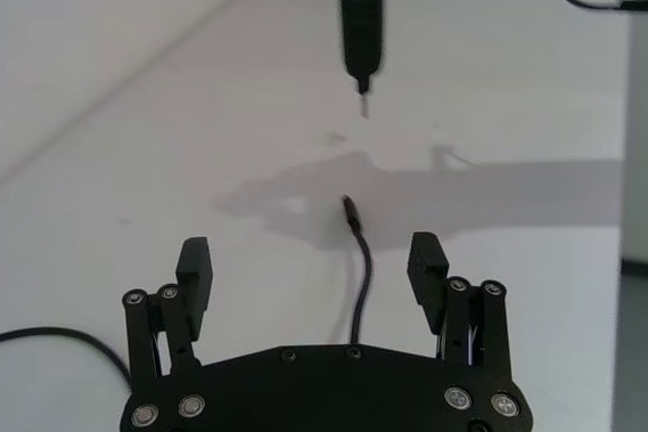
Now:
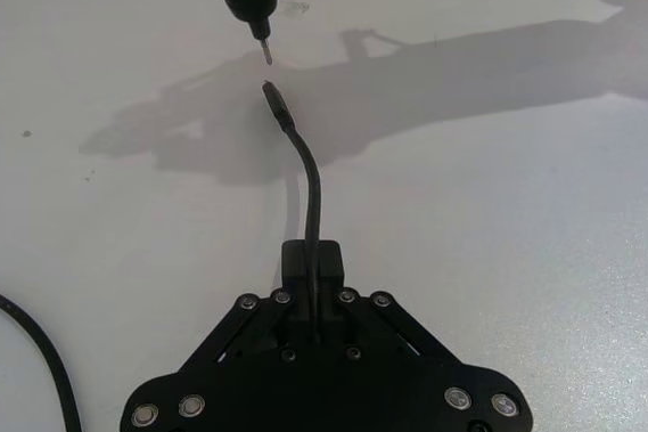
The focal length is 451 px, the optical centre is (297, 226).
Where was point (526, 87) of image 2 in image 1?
[507, 215]
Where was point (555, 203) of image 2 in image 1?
[516, 309]
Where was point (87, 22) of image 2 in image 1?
[176, 137]
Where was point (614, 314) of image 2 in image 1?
[550, 399]
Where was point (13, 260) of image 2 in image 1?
[105, 317]
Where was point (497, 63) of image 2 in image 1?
[486, 194]
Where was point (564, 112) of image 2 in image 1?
[534, 237]
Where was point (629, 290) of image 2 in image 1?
[565, 381]
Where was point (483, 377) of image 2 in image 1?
on the gripper
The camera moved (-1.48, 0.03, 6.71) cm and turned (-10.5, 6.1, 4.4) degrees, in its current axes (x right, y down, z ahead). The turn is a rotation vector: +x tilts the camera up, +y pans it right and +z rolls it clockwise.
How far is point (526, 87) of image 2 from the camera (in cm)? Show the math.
In image 1: (507, 215)
Lens distortion: small
Without the rotation = (507, 215) rotated by (10.5, -6.1, -4.4) degrees = (451, 119)
Disparity in x = 451 - 526 = -75 px
Pixels from centre = 451 - 297 = 154 px
Depth = (focal length × move right - pixels from centre × move ahead) / disparity = (451 × (-1.48) - 154 × 6.71) / (-75) = (-667.48 - 1033.34) / (-75) = -1700.82 / (-75) = 22.7 cm
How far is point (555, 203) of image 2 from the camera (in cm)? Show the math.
In image 1: (516, 309)
Lens distortion: small
Without the rotation = (516, 309) rotated by (10.5, -6.1, -4.4) degrees = (459, 209)
Disparity in x = 459 - 555 = -96 px
Pixels from centre = 459 - 297 = 162 px
Depth = (focal length × move right - pixels from centre × move ahead) / disparity = (451 × (-1.48) - 162 × 6.71) / (-96) = (-667.48 - 1087.02) / (-96) = -1754.5 / (-96) = 18.3 cm
